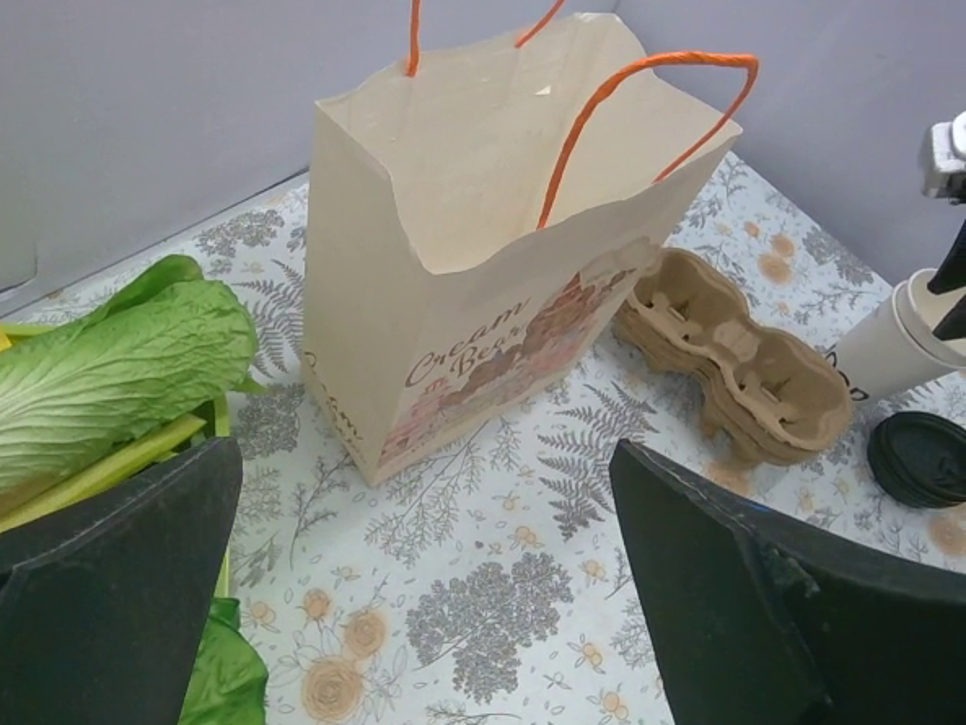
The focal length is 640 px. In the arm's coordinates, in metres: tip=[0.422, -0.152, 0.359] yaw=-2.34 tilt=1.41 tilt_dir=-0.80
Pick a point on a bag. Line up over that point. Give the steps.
Bag: at (468, 272)
Spot straight below the gripper: (333, 650)
Gap right in the image ≈ 0.030 m
Gap up in the image ≈ 0.117 m
Image right, in the arm's axes = (cos(yaw), sin(yaw)) = (cos(-2.34), sin(-2.34)) = (-0.696, -0.718)
Image up, in the arm's axes = (-sin(yaw), cos(yaw)) = (0.718, -0.696)
Move = gap right × image right + gap up × image up = 0.030 × (-0.696, -0.718) + 0.117 × (0.718, -0.696) = (0.063, -0.103) m
Goal = tip + move = (0.422, -0.152) + (0.063, -0.103) = (0.485, -0.255) m
Length of the move = √(0.063² + (-0.103)²) = 0.121 m
Lined up before moving (within 0.02 m)? 0.121 ≥ 0.02, so no
